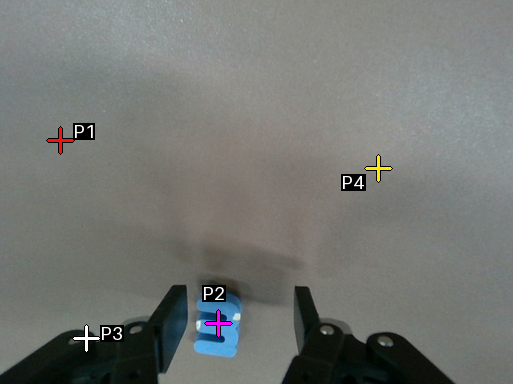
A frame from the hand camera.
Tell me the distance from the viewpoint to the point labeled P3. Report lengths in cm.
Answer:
Close to 10.7 cm.
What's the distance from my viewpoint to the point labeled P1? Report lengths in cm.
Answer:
It's 15.3 cm away.
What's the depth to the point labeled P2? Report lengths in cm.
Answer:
It's roughly 16.6 cm from the lens.
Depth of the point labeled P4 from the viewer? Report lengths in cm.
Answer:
Roughly 14.8 cm.
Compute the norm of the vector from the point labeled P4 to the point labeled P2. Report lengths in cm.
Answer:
Estimated: 11.5 cm.
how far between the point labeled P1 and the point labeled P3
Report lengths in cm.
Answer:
That's roughly 9.7 cm.
